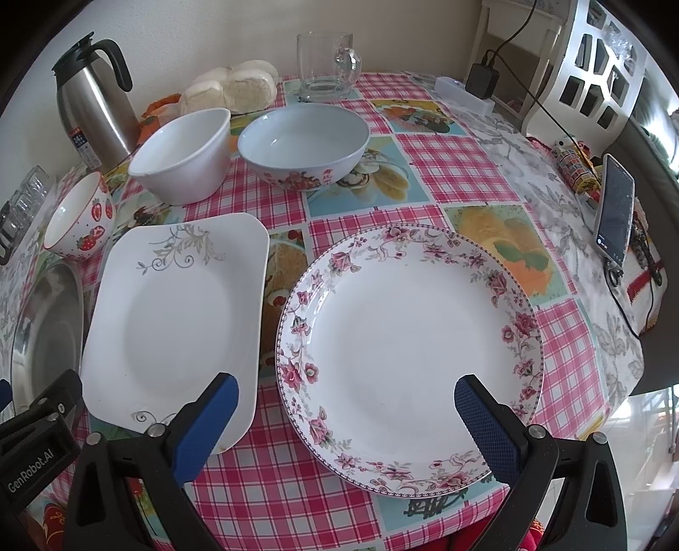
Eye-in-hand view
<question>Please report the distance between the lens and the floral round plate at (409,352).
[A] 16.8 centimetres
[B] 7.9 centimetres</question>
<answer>A</answer>
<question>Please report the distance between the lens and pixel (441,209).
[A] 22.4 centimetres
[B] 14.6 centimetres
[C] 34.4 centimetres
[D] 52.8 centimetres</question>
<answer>A</answer>
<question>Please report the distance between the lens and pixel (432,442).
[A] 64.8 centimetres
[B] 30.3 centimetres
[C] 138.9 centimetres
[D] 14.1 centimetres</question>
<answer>D</answer>
